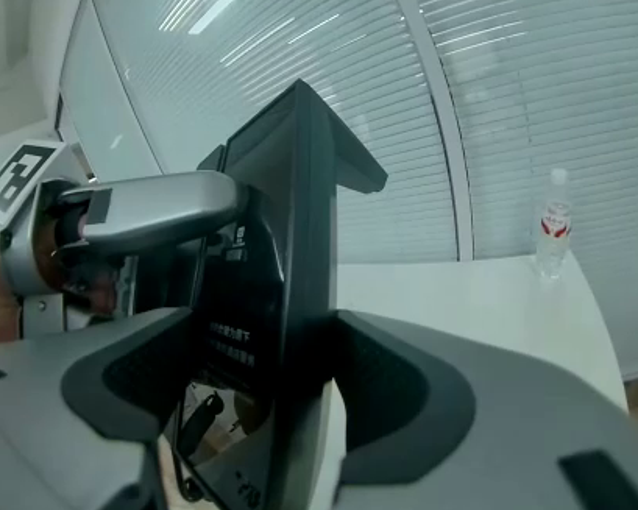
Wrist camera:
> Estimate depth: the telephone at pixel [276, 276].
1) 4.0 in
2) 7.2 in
1
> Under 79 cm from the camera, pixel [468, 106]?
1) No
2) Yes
2
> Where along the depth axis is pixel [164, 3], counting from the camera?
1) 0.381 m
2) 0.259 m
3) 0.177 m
1
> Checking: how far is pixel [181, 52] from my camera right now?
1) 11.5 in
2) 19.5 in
2
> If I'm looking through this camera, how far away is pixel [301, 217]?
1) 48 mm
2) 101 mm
2
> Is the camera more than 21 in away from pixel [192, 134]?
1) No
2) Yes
2
